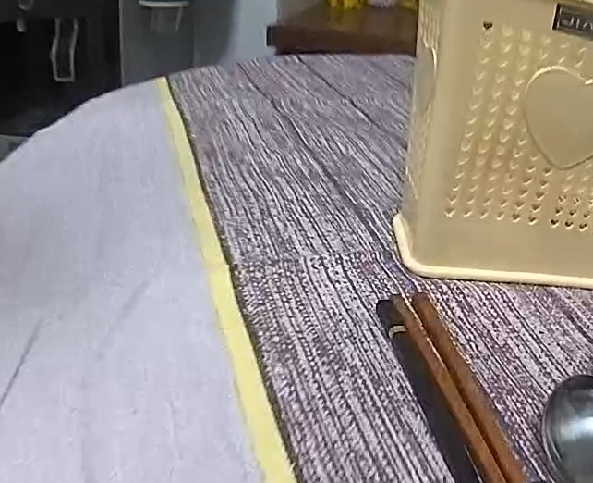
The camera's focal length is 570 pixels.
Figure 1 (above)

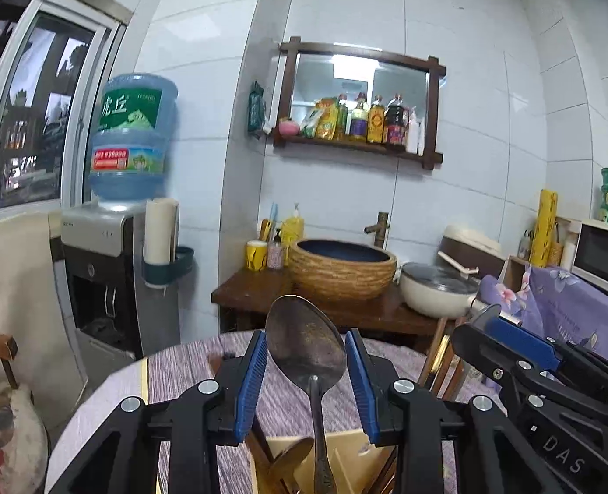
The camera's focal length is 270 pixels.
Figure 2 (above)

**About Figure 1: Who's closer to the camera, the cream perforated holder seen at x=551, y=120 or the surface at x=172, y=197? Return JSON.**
{"result": "cream perforated holder seen at x=551, y=120"}

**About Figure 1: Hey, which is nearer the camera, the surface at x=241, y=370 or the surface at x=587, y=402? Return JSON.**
{"result": "surface at x=587, y=402"}

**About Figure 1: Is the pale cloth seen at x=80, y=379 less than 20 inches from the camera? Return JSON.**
{"result": true}

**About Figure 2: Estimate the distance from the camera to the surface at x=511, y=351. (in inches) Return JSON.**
{"result_in": 3.5}

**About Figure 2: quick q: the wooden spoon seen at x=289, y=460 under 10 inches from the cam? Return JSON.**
{"result": true}

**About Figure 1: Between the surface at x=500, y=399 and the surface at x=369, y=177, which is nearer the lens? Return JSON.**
{"result": "surface at x=500, y=399"}

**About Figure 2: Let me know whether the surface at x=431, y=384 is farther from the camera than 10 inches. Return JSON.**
{"result": false}

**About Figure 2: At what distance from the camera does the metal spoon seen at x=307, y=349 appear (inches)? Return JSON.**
{"result_in": 4.4}

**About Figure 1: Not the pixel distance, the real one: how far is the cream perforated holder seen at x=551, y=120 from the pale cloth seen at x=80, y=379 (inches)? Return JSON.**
{"result_in": 9.2}

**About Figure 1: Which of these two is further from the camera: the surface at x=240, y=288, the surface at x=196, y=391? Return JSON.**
{"result": "surface at x=240, y=288"}

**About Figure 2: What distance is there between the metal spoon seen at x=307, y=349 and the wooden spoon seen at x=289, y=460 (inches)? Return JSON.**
{"result_in": 4.1}

